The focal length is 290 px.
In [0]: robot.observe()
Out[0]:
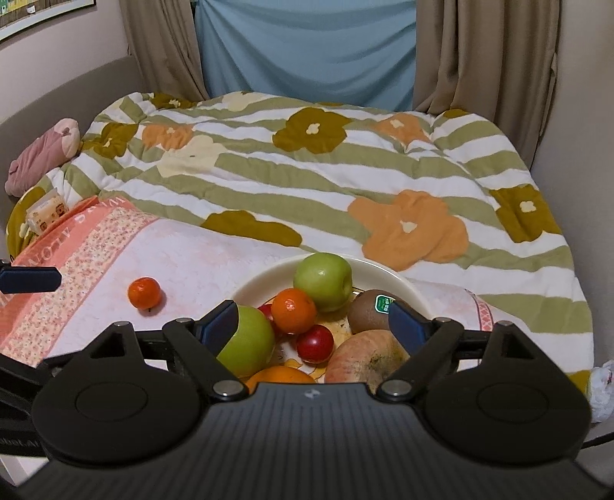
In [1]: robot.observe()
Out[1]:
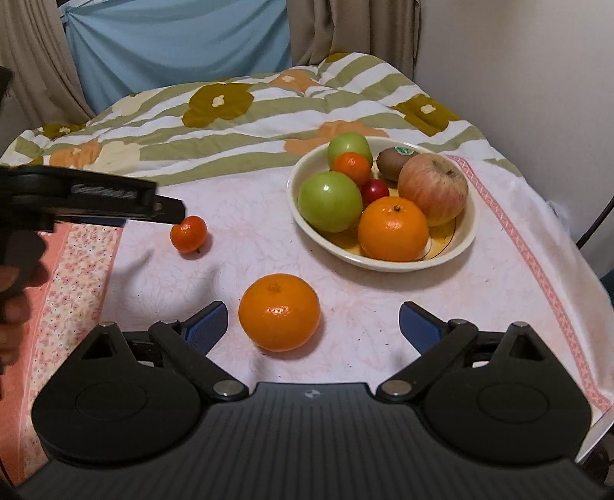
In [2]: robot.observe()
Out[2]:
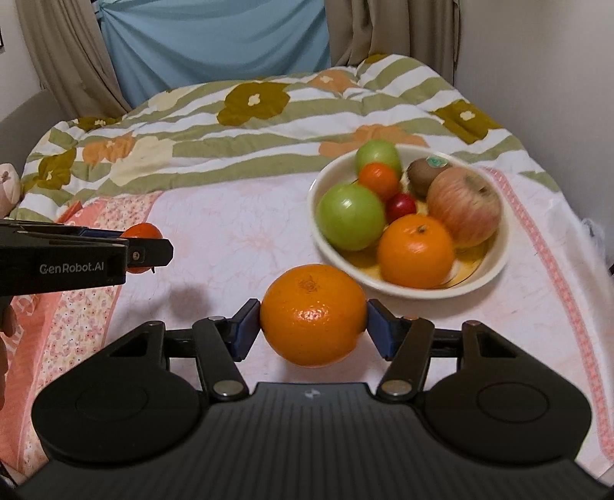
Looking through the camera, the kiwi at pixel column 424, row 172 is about 27.0 centimeters away.
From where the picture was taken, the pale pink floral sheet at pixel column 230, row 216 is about 30.9 centimeters away.
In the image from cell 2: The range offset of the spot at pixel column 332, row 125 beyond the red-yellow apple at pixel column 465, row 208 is 54.3 centimeters.
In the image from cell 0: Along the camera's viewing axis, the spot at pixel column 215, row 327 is 10.6 centimeters out.
